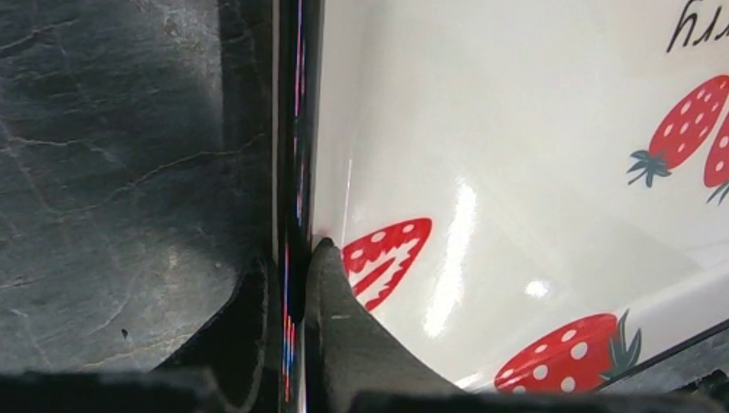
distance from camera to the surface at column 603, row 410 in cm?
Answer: 3.5
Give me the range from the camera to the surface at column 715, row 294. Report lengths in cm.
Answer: 32.2
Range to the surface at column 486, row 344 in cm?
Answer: 23.1
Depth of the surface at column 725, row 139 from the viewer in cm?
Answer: 23.3
